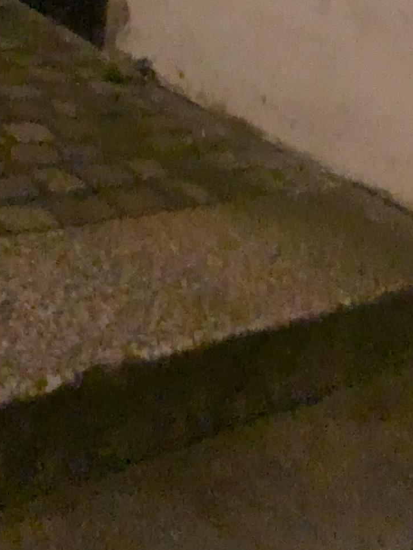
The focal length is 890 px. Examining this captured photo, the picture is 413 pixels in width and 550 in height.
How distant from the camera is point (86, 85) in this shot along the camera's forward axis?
6.54 feet

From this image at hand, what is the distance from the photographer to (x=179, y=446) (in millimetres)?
1211

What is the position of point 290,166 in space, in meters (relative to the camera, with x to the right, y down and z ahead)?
(0.17, -0.22, 1.77)

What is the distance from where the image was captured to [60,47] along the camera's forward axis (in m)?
2.21

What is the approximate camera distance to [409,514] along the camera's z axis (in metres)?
1.16

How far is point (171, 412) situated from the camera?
1179 millimetres

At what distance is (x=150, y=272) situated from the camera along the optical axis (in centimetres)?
130

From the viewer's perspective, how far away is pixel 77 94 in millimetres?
1931

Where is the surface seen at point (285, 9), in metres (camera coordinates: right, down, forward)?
(0.16, -0.54, 1.78)

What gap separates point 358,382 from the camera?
1.41 metres

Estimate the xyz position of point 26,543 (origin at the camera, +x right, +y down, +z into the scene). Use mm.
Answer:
(-205, 306, 1018)

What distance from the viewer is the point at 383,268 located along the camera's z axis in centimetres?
143

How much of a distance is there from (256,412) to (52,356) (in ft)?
1.15

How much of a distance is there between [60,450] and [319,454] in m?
0.38
